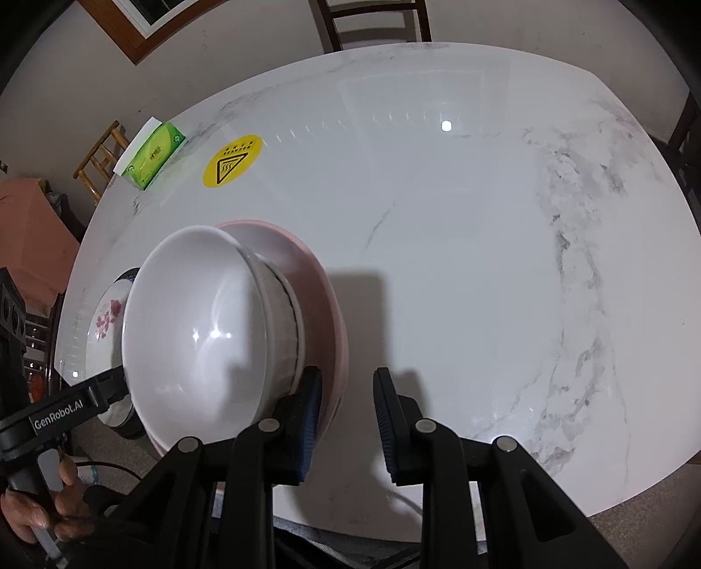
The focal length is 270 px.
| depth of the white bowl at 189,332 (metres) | 0.15 |
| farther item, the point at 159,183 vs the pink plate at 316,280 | point at 159,183 |
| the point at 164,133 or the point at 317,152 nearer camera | point at 317,152 |
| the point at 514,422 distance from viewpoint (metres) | 0.14 |
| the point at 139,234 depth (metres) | 0.32 |
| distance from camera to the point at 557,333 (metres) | 0.15 |
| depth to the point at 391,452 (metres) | 0.07 |
